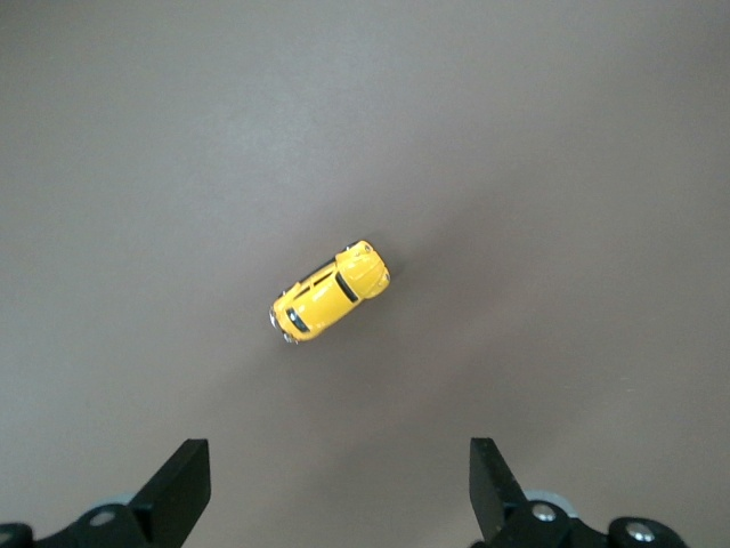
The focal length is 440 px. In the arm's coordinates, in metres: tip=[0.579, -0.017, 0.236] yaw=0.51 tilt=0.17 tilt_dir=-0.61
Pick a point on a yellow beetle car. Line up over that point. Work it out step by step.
Yellow beetle car: pixel (332, 291)
Going straight down, the gripper lands at: (336, 291)
Offset right in the image ≈ -0.004 m
Offset up in the image ≈ 0.000 m
Image right, in the arm's axes = (cos(yaw), sin(yaw)) = (cos(0.51), sin(0.51)) = (0.873, 0.488)
Image up, in the arm's axes = (-sin(yaw), cos(yaw)) = (-0.488, 0.873)
Move = offset right × image right + offset up × image up = -0.004 × (0.873, 0.488) + 0.000 × (-0.488, 0.873) = (-0.003, -0.002) m
Target = tip + move = (0.579, -0.017) + (-0.003, -0.002) = (0.576, -0.019) m
Distance to move = √((-0.003)² + (-0.002)²) = 0.004 m
Lined up before moving (within 0.02 m)? 0.004 < 0.02, so yes
